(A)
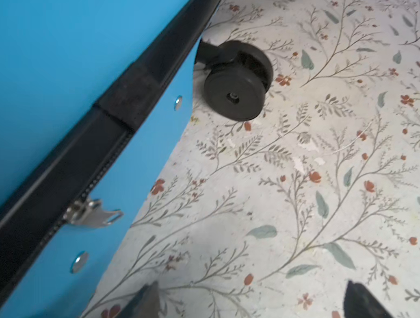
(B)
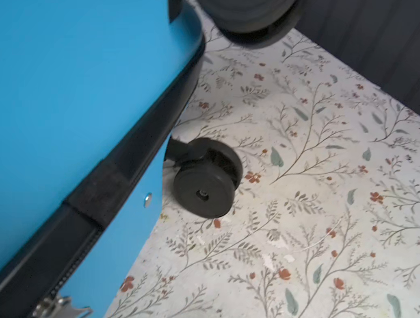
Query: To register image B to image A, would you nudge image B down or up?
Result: up
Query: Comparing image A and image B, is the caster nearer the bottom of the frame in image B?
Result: yes
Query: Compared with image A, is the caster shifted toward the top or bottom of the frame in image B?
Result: bottom
